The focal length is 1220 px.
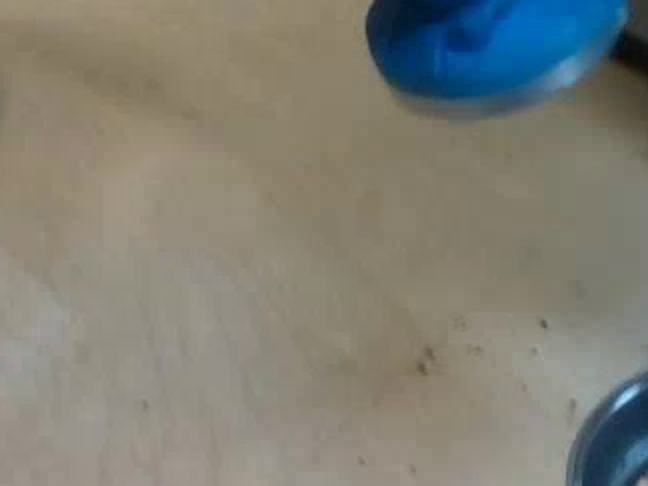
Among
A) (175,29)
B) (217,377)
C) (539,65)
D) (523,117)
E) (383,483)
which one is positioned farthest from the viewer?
(175,29)

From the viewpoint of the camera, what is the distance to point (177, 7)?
43.8 cm

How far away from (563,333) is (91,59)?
0.201 meters

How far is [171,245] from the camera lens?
35.8 cm

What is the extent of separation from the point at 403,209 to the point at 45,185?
115 mm

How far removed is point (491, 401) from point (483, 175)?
0.080 metres

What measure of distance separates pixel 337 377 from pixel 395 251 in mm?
44

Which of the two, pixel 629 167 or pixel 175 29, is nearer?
pixel 629 167

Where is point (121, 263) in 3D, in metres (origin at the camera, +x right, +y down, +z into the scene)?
(-0.058, 0.006, 0.357)

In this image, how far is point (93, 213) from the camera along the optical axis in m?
0.373

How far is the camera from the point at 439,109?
0.236 metres

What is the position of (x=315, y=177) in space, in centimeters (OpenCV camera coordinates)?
(-0.3, -2.0, 36.5)

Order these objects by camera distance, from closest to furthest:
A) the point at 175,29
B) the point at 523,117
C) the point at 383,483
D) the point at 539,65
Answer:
the point at 539,65, the point at 383,483, the point at 523,117, the point at 175,29

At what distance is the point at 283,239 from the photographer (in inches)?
13.77

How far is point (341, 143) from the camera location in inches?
14.69

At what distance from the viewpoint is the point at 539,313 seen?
312 mm

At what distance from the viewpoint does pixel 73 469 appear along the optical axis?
0.310 meters

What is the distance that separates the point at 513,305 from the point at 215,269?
8.6cm

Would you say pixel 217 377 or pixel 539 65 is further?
pixel 217 377

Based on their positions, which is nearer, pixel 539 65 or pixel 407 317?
pixel 539 65

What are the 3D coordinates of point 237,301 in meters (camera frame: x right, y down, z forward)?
(-0.024, 0.016, 0.338)

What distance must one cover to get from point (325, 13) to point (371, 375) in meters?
0.156

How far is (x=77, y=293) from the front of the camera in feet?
1.155
